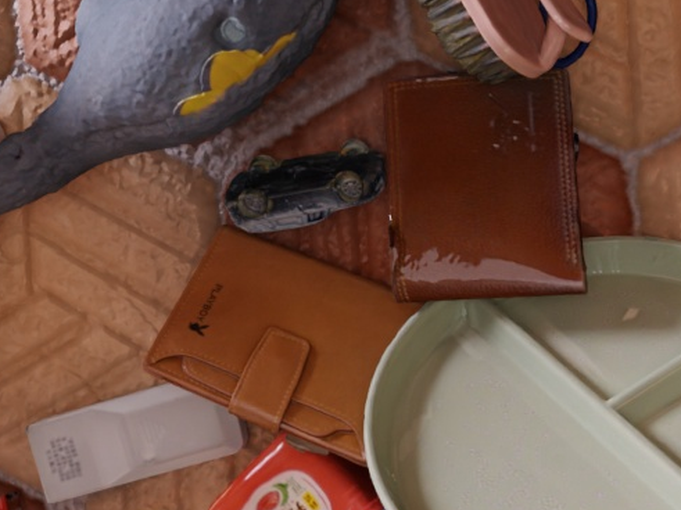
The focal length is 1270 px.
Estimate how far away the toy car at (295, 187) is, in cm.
69.5
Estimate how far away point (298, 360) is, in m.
0.66
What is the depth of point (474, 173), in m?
0.65
